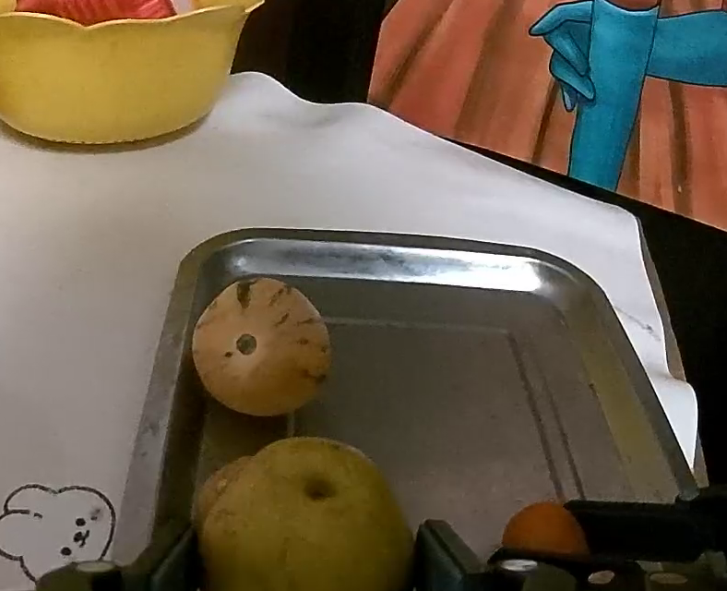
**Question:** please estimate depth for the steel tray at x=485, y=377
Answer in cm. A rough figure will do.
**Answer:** around 29 cm

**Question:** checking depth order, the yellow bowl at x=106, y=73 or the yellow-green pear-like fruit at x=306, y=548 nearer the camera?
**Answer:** the yellow-green pear-like fruit

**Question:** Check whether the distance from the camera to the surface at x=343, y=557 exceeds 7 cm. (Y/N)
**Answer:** Y

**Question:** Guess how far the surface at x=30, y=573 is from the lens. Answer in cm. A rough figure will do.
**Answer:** around 18 cm

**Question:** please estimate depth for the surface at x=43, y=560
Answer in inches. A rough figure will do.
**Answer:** around 7 in

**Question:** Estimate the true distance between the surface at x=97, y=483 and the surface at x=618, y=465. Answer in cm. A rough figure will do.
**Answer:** around 20 cm

